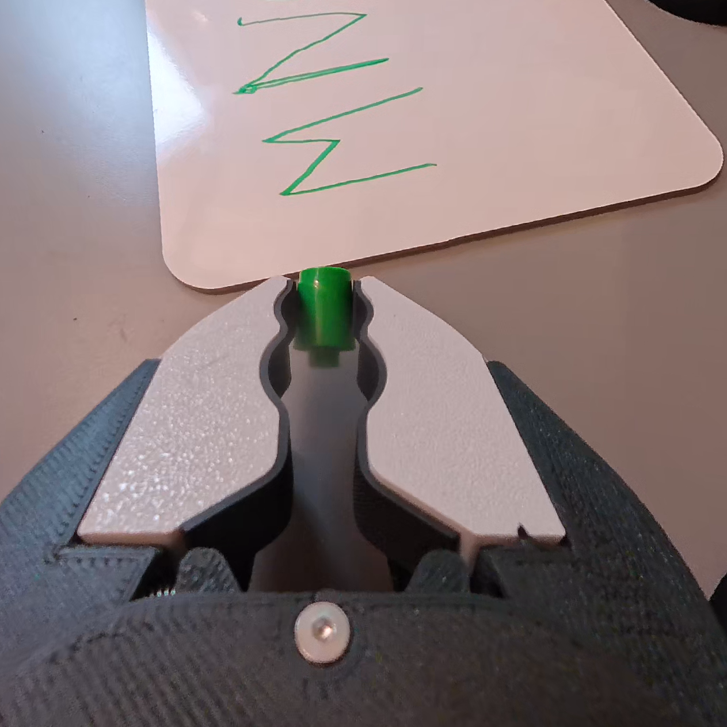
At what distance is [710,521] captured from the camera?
15.0 centimetres

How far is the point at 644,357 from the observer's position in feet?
0.544

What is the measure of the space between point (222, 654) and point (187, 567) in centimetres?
1.3

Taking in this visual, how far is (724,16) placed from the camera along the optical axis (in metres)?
0.220

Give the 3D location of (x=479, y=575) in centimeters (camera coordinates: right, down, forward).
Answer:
(1.5, 2.8, 6.8)

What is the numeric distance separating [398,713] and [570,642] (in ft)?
0.066

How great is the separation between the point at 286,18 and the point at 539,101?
134 mm

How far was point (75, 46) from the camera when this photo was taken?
211 millimetres

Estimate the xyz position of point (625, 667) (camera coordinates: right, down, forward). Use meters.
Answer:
(0.028, 0.032, 0.057)

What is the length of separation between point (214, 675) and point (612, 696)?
39mm

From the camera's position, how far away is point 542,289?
173 mm

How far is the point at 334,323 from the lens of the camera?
0.128 metres

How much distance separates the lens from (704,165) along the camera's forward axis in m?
0.192

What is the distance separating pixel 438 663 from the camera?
5.2 centimetres

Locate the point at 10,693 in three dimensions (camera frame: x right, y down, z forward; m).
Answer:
(-0.035, 0.032, 0.046)

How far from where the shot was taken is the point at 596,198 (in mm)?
186
